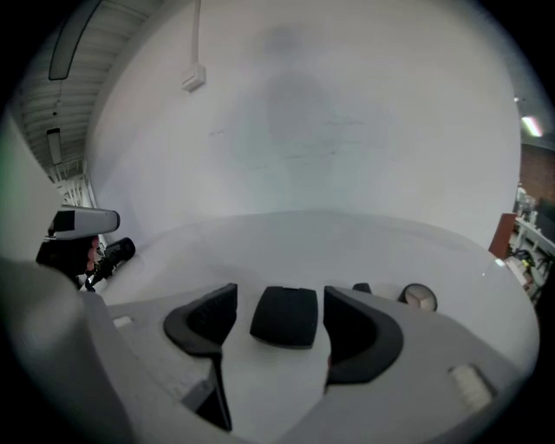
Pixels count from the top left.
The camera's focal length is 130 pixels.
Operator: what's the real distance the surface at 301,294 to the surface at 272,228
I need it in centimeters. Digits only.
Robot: 23.6
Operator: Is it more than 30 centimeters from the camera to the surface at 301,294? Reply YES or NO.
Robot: NO.
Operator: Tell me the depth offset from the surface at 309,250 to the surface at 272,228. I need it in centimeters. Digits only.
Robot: 10.8
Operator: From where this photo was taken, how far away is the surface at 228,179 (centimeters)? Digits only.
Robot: 45.2
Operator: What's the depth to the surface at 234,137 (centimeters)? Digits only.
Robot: 38.5
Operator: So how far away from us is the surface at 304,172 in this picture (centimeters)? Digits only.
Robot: 38.9
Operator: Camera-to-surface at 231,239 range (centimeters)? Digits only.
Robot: 33.0
